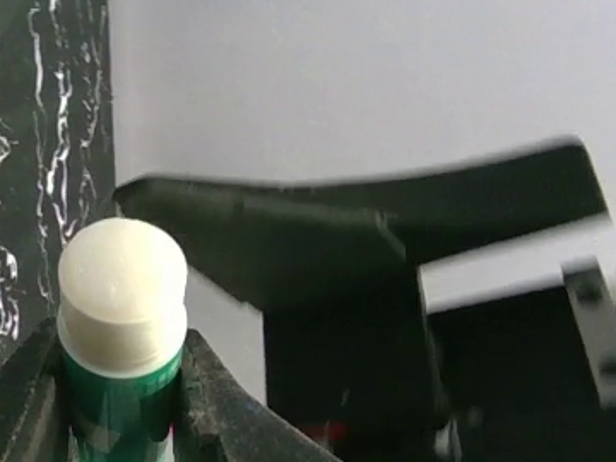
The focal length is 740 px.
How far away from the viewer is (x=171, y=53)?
2.471 feet

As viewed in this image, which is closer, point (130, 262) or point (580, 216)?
point (130, 262)

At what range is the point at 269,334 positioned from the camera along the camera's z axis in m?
0.23

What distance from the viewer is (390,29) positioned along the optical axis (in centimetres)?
71.8

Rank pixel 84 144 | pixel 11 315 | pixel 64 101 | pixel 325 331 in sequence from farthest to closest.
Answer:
pixel 84 144 > pixel 64 101 > pixel 11 315 > pixel 325 331

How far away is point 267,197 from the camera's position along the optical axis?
0.607ft

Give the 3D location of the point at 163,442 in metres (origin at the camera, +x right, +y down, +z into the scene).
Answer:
(-0.025, 0.037, 0.126)

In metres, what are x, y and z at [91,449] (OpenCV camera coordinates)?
(-0.037, 0.038, 0.123)

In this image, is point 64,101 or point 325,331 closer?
point 325,331

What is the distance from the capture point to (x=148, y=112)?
77.7 centimetres

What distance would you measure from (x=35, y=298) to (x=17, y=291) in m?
0.03

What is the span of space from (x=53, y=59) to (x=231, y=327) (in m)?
0.38

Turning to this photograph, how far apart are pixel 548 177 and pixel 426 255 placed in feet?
0.12

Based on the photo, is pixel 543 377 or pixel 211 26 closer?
pixel 543 377

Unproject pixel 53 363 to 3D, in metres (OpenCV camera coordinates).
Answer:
(-0.038, 0.020, 0.108)

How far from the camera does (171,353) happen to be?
108 millimetres

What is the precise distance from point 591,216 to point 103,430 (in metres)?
0.14

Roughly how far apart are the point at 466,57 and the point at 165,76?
28.8cm

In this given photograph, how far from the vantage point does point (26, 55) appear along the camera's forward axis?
0.57m

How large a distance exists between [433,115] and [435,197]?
0.55m

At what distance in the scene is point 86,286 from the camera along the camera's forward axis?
9.5 cm

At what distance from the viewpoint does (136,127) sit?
783 mm

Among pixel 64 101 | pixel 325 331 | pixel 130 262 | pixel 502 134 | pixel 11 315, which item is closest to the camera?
pixel 130 262
